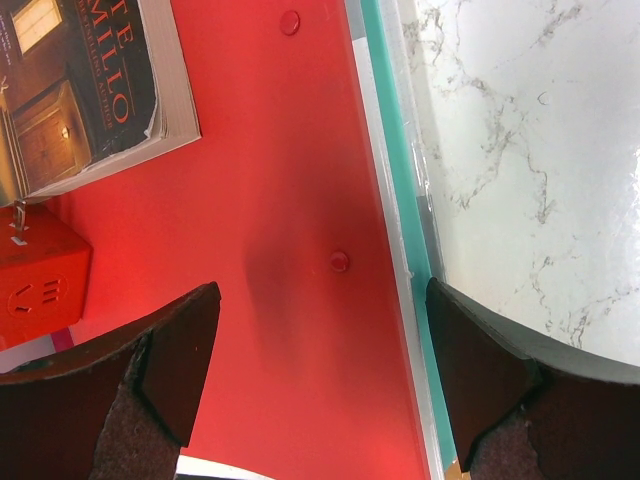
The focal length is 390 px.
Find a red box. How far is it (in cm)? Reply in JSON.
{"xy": [45, 270], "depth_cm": 21.6}
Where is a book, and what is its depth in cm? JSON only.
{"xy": [96, 99], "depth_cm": 17.6}
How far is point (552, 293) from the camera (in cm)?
16.6
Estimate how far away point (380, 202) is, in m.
0.14
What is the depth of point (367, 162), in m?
0.14
